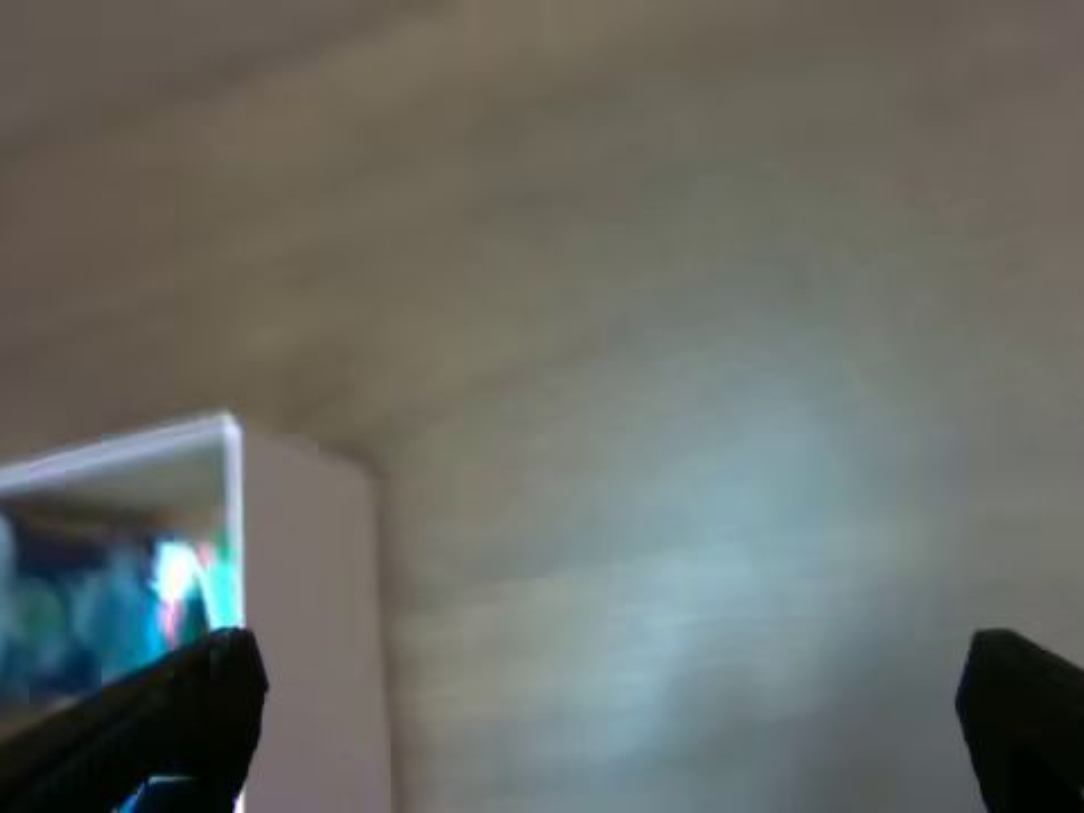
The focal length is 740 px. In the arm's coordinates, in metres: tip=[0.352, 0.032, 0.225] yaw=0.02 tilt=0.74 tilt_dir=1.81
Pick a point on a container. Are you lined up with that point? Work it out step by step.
Container: pixel (303, 590)
Going straight down, the gripper lands at: (710, 639)
Error right in the image ~ -0.159 m
Error up in the image ~ 0.018 m
Image right, in the arm's axes = (cos(yaw), sin(yaw)) = (cos(0.02), sin(0.02)) = (1.000, 0.020)
Image up, in the arm's axes = (-sin(yaw), cos(yaw)) = (-0.020, 1.000)
Move = error right * image right + error up * image up = -0.159 * (1.000, 0.020) + 0.018 * (-0.020, 1.000) = (-0.159, 0.015) m
Target = tip + move = (0.352, 0.032) + (-0.159, 0.015) = (0.193, 0.047) m
Length of the move = sqrt((-0.159)**2 + 0.015**2) = 0.160 m
Lined up (within 0.02 m)? 0.160 >= 0.02, so no
